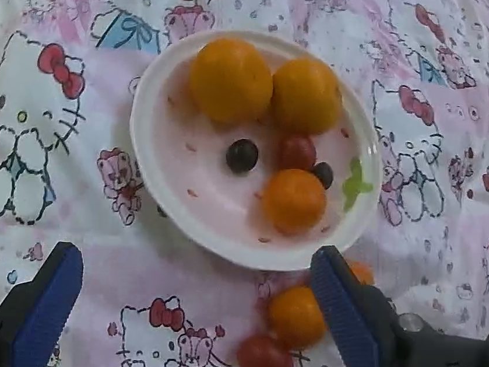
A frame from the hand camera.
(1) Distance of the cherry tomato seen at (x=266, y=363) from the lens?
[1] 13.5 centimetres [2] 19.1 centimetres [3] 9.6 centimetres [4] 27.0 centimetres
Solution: 2
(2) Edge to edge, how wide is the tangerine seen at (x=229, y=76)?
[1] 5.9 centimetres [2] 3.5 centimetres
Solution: 1
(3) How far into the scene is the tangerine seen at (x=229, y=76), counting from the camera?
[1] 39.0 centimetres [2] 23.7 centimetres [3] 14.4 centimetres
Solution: 2
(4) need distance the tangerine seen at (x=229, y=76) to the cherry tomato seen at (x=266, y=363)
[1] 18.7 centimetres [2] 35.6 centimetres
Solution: 1
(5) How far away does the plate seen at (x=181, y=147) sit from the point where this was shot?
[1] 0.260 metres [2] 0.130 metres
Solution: 1
